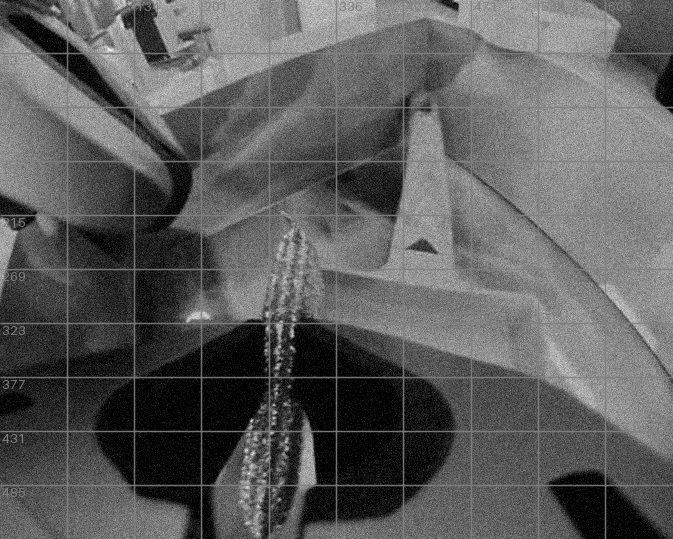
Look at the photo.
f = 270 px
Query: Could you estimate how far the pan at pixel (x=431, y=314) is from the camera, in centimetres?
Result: 19.1
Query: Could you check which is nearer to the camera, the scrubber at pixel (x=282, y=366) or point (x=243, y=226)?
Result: scrubber at pixel (x=282, y=366)
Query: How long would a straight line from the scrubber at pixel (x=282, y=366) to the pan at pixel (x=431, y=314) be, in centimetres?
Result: 12.9
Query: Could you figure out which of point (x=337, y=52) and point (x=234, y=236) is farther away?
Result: point (x=234, y=236)
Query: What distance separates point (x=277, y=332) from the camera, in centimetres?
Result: 9.2
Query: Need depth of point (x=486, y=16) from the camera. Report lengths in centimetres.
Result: 12.0
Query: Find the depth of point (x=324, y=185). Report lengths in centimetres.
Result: 25.3
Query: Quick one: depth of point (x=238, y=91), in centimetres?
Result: 13.6
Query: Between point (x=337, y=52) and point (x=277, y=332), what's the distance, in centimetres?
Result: 18.4
